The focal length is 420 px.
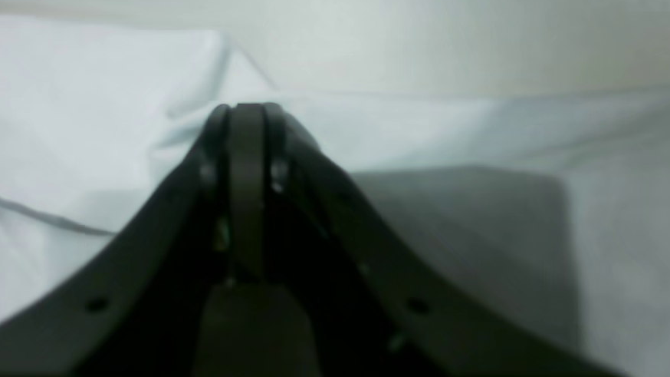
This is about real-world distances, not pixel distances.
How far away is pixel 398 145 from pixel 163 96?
0.07m

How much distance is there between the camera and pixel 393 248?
7.4cm

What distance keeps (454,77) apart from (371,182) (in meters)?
0.04

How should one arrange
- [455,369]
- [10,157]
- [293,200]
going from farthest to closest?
[10,157] → [293,200] → [455,369]

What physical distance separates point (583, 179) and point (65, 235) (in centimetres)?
14.4

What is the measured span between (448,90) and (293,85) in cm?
3.9

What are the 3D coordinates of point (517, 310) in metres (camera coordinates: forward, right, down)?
(0.114, 0.045, 0.030)

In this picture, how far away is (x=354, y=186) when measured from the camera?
8.9cm

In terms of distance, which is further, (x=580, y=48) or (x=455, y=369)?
(x=580, y=48)

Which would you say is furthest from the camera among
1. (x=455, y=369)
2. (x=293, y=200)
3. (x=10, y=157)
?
(x=10, y=157)

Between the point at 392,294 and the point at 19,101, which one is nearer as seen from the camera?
the point at 392,294

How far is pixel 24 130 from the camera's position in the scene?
12.2 centimetres

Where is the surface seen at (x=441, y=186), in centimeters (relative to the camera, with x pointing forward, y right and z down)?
(11.8, 2.8, -0.1)

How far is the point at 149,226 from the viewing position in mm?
74

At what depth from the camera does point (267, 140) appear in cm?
9.8

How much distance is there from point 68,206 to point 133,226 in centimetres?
6.9

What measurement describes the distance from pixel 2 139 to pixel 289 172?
0.10 m

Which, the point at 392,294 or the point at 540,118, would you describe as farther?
the point at 540,118

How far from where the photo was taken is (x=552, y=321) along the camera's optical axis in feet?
0.37

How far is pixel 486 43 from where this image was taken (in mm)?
104

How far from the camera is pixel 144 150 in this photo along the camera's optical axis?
4.70 inches

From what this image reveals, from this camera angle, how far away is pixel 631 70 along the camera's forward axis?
0.10m

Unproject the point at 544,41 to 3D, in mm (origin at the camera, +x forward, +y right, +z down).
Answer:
(103, 49, -35)
